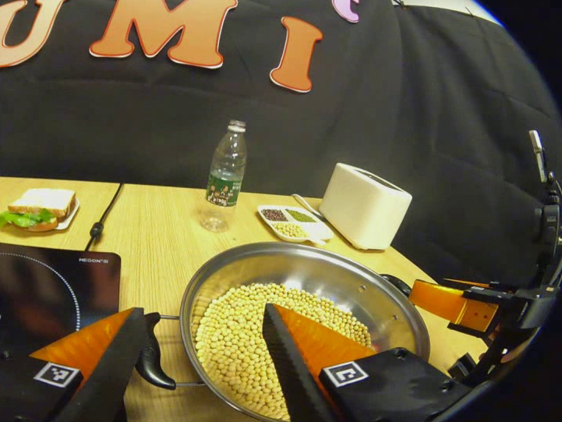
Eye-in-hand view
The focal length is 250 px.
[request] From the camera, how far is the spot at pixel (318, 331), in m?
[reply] 0.118m
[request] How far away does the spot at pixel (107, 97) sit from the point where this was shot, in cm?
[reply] 44.0cm
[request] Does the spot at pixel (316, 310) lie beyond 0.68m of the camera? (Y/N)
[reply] N
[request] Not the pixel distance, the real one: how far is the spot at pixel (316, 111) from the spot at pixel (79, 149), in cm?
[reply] 71.6cm
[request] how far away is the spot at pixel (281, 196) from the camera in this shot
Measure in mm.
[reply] 750mm
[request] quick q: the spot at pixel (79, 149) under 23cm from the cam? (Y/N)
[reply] N
